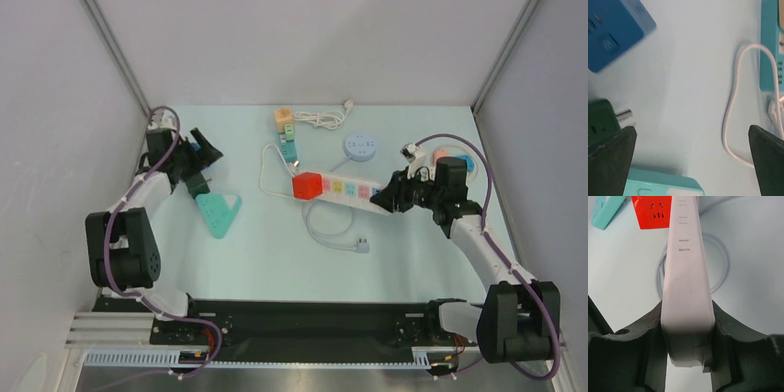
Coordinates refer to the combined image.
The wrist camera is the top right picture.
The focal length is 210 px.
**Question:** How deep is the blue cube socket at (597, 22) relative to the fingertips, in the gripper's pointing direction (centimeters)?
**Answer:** 6.7 cm.

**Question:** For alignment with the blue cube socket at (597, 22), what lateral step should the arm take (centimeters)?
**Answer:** Left by 7.1 cm.

